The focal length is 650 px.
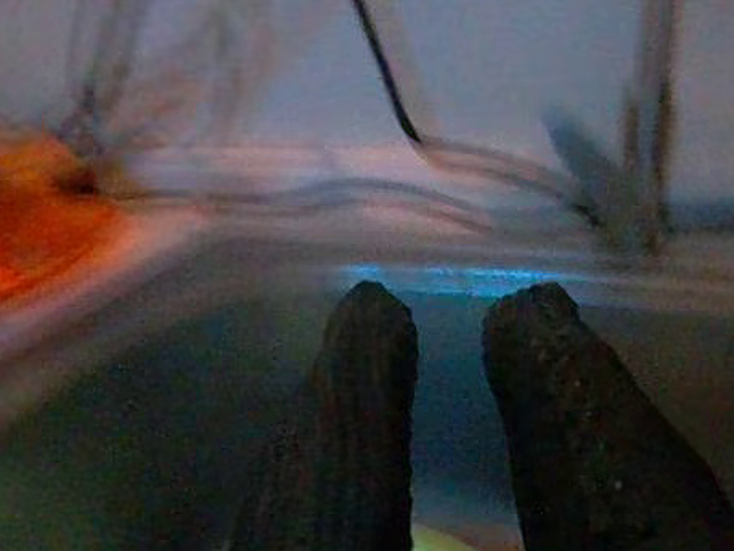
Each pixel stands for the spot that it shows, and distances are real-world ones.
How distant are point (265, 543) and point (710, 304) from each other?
1.043 feet

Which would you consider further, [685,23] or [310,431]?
[685,23]

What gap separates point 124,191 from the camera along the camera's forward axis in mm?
515

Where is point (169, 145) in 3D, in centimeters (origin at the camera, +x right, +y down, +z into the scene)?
(-15.2, -10.1, 50.6)

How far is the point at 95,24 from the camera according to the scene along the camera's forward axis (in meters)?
0.466

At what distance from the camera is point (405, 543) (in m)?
0.064

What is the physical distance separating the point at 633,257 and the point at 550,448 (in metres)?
0.312

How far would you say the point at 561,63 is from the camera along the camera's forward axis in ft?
1.244

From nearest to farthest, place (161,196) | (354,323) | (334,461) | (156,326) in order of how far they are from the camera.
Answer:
(334,461)
(354,323)
(156,326)
(161,196)

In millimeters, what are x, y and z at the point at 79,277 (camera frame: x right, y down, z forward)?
(-162, 1, 371)

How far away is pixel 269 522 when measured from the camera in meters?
0.061

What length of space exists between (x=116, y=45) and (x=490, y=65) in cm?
26.7

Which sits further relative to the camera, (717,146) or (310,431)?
(717,146)

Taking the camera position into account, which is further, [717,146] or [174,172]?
[174,172]

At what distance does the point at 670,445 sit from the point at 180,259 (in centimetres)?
36.2

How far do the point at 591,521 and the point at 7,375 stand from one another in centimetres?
28.4

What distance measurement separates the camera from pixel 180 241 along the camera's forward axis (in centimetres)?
41.7

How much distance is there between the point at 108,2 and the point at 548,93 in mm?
309

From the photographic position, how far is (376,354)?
0.082 meters

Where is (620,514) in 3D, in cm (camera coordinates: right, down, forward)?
(2.3, 2.2, 5.8)

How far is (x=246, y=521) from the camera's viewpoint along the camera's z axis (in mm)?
64

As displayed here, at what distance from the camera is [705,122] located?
1.235 ft

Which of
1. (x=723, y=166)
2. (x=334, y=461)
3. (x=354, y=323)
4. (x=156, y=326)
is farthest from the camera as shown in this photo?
(x=723, y=166)
